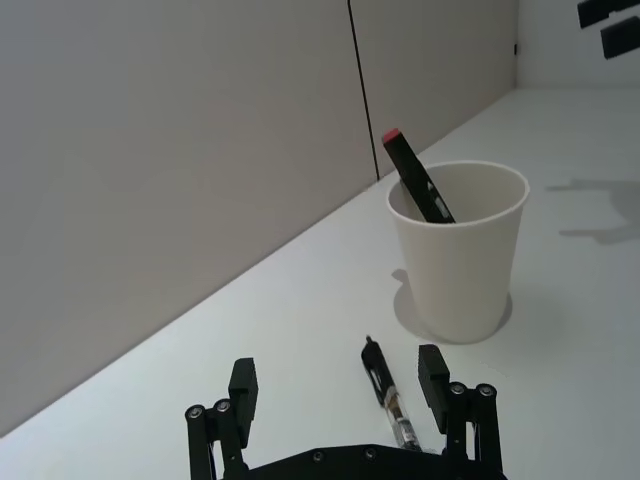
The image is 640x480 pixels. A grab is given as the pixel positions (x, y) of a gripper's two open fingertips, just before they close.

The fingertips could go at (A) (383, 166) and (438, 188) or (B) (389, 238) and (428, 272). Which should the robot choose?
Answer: A

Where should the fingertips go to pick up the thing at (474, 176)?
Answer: [[377, 179], [503, 151]]

